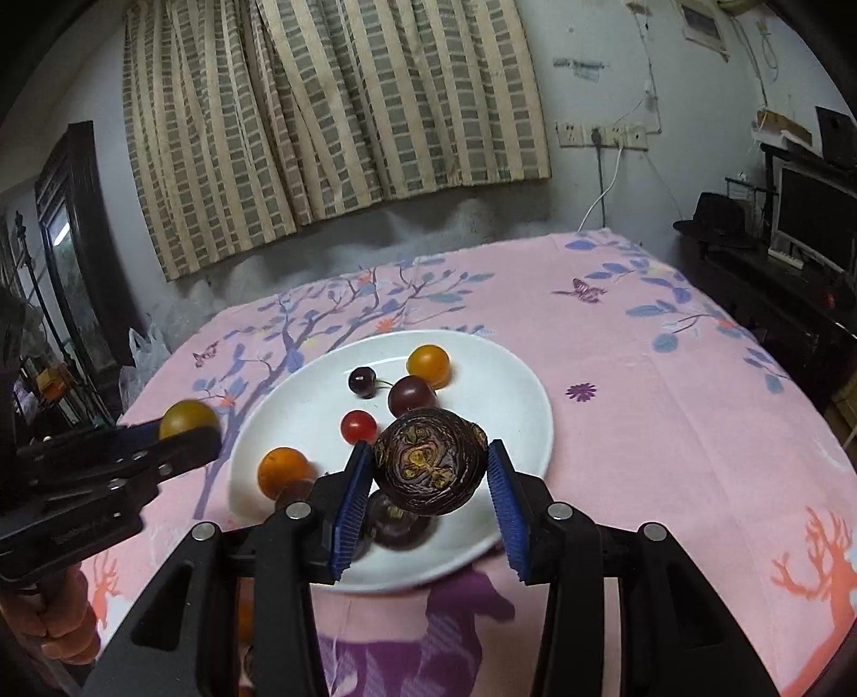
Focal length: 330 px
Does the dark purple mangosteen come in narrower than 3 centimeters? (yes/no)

no

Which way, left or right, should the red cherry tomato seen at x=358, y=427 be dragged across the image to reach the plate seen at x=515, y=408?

right

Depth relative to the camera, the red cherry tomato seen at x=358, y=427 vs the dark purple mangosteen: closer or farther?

farther

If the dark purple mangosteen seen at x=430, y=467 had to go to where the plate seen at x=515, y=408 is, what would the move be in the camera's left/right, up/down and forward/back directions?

right by 6 centimeters / up by 0 centimeters / forward by 13 centimeters

